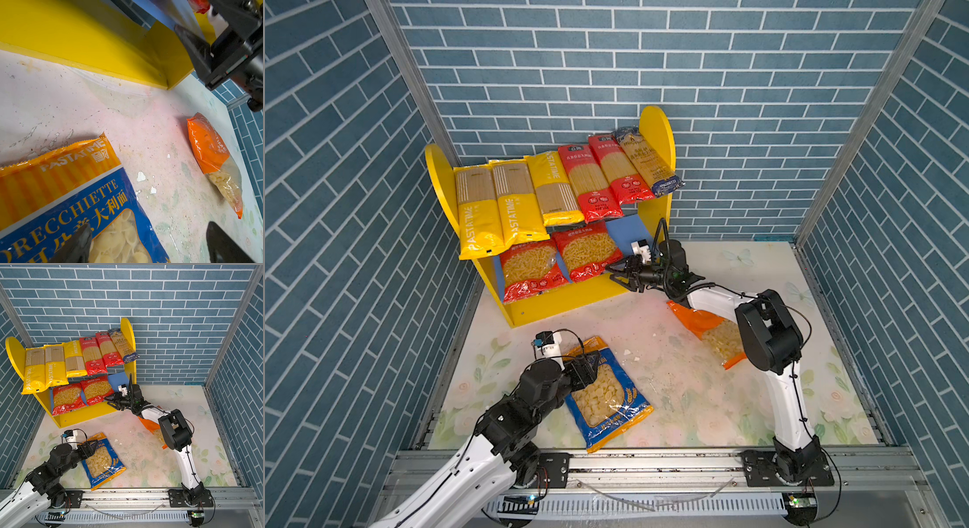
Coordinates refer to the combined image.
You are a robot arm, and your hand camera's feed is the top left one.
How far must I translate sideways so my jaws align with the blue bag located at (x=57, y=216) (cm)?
From here, 8.3 cm left.
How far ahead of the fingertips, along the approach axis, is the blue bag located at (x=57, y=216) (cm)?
Approximately 3.3 cm.
